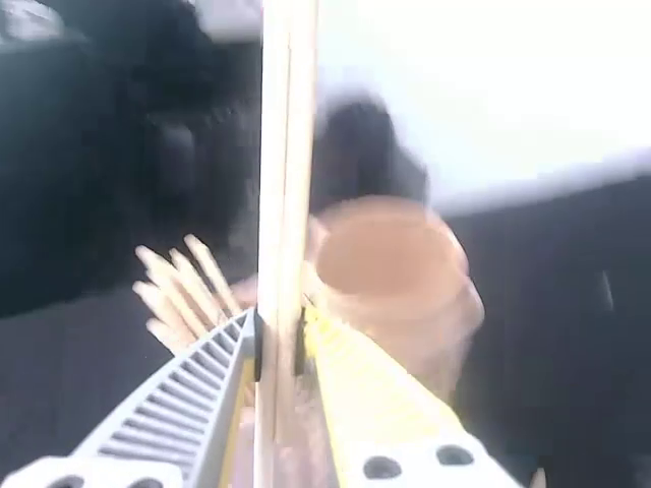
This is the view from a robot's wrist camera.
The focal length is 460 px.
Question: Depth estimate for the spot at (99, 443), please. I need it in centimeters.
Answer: Approximately 7.5cm

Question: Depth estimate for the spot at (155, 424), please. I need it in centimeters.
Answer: Approximately 8.0cm

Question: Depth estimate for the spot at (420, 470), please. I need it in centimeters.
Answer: Approximately 7.1cm

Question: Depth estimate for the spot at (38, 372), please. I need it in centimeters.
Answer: Approximately 41.3cm

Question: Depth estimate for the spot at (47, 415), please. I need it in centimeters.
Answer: Approximately 37.9cm

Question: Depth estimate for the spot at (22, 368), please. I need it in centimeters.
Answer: Approximately 41.7cm

